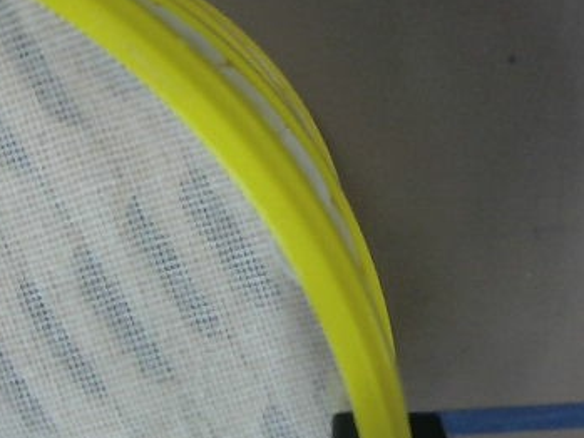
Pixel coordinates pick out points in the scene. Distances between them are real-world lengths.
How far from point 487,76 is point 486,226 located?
5.1 cm

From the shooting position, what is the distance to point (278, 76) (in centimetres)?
24.9

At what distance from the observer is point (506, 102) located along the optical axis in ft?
0.83

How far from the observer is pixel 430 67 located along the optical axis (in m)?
0.25

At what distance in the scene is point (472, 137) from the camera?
25.5cm

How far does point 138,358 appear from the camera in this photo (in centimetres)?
16.5

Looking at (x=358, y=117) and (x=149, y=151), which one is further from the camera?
(x=358, y=117)

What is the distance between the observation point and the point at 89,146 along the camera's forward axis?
153 mm

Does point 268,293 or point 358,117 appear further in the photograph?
point 358,117

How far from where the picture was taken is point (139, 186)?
0.506 ft

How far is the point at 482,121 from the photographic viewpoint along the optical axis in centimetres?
25.4

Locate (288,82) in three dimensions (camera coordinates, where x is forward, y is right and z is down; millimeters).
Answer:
(254, -1, -45)

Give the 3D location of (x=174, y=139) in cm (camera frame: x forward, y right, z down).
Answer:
(15.0, -2.2, -1.5)

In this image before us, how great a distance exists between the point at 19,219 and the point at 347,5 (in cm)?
13.4

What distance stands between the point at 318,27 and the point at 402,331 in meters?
0.11

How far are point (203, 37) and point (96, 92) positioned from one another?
3.3 cm

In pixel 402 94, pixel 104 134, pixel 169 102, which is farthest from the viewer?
pixel 402 94

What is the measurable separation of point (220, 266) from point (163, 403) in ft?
0.11

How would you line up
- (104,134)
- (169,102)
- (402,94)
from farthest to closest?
1. (402,94)
2. (104,134)
3. (169,102)

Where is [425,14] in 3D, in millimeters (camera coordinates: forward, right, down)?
(247, 43, -66)

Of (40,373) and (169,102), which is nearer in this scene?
(169,102)

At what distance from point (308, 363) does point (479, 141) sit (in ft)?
0.42

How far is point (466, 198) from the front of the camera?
26.0 cm
